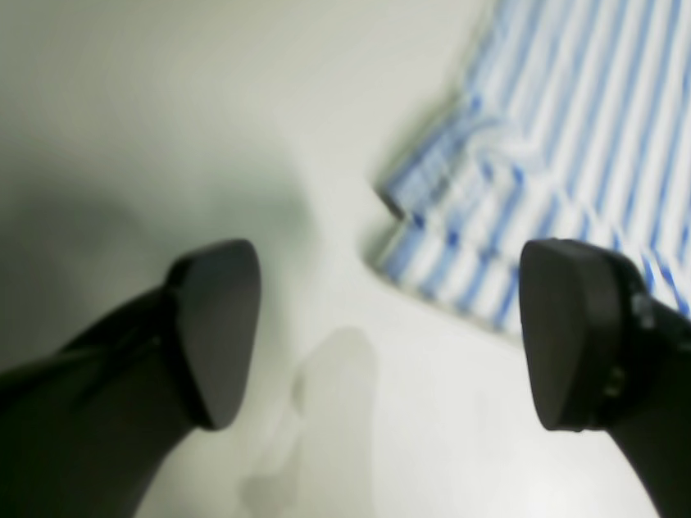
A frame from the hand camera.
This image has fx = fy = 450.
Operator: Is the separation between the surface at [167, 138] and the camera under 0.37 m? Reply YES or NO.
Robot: YES
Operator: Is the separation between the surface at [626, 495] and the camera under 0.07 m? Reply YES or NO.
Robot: NO
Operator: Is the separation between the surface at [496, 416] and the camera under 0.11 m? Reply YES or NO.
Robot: NO
